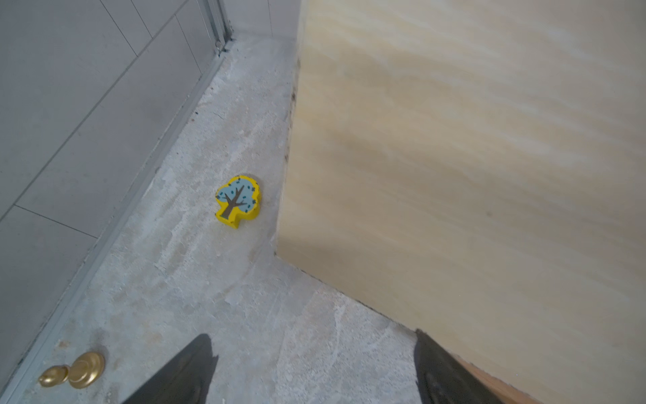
The depth of the small brass knob at (71, 374) is 19.2cm.
With the surface at (341, 388) set to zero depth, the yellow tree-shaped block at (238, 201) sits at 5.5cm.
Comparing the surface at (113, 217) with the surface at (315, 371), the nearer to the camera is the surface at (315, 371).
